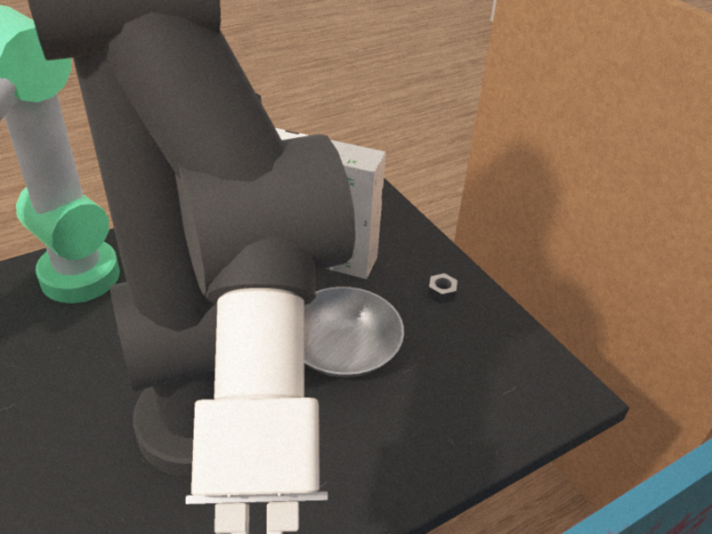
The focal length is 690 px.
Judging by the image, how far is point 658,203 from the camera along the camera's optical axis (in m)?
1.07

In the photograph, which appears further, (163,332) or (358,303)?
(358,303)

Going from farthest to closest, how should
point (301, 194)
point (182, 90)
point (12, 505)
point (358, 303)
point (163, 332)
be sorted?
point (358, 303) > point (12, 505) > point (163, 332) > point (301, 194) > point (182, 90)

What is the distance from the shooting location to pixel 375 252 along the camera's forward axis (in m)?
1.04

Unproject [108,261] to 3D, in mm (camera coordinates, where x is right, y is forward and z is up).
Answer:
(-350, 980, 8)

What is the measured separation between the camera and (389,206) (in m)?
1.17

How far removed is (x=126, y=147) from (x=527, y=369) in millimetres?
598

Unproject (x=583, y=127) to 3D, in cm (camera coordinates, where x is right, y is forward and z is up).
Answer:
(38.0, 115.8, 23.2)

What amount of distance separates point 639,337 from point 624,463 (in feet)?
0.96

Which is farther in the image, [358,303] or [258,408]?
[358,303]

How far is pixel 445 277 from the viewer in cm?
100.7

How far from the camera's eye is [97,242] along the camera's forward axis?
3.069 feet

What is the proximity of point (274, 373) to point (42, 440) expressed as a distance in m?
0.45

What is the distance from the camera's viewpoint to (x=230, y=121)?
19.21 inches

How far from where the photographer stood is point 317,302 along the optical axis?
37.19 inches

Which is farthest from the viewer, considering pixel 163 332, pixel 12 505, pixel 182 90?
pixel 12 505

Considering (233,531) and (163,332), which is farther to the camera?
(163,332)

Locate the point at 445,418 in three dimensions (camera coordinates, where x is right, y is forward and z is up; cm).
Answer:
(10.9, 84.5, -18.5)

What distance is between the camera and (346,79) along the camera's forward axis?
2.89m

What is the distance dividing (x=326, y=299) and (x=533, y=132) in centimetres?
56.3

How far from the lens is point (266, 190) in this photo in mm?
501

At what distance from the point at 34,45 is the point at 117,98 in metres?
0.32

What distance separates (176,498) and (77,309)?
339mm
